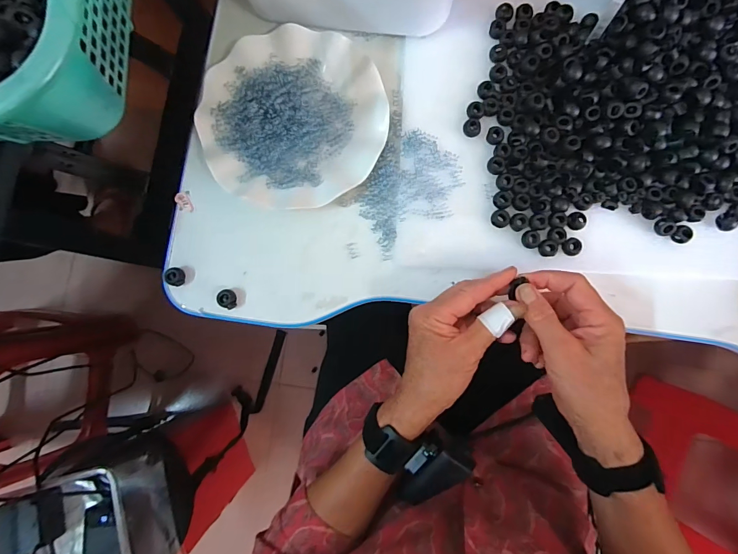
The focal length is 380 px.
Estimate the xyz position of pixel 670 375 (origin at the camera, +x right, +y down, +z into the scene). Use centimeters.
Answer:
(86.5, 28.1, 106.2)

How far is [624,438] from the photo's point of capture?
0.276 m

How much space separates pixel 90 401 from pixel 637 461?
1.055m

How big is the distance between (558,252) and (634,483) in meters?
0.198

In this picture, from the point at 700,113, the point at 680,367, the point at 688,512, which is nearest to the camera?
the point at 700,113

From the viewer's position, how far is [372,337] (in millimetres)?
556

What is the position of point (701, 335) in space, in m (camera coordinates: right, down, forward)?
(0.334, 0.058, 0.370)

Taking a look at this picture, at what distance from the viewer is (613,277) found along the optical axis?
1.217 ft

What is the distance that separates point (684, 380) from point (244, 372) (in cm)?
121.3

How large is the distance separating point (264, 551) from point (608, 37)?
55.8cm

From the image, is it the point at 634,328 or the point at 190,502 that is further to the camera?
the point at 190,502

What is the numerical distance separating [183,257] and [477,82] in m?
0.348

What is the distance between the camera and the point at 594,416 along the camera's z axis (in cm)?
27.6

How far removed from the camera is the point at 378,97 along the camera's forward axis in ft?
1.238

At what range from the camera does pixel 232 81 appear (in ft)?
1.286

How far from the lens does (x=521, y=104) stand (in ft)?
1.222

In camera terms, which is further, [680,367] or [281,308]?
[680,367]

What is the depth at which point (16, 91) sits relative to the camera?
207 millimetres

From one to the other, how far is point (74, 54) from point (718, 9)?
51.7 cm

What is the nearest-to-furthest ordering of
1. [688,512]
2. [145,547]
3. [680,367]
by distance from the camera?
[145,547]
[688,512]
[680,367]

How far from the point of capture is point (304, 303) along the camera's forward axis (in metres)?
0.389

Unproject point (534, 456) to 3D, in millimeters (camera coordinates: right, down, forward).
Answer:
(196, 211, 448)

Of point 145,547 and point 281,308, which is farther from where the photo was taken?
point 145,547
